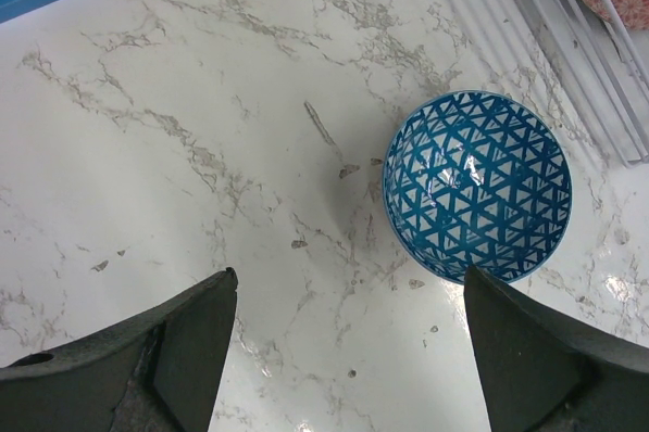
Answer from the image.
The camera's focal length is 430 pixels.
(1) how much to nudge the hand left or right for the blue bowl @ [476, 175]
Solution: right by 8.7 centimetres
(2) how far do I still have to push forward to be even with the red bowl @ [632, 1]
Solution: 20.2 centimetres
(3) Right or left: which way to slide the gripper toward the rack @ [628, 80]?
Solution: right
(4) What's the sideways correction so the jaws line up with the red bowl @ [632, 1]?
Solution: right by 18.0 centimetres
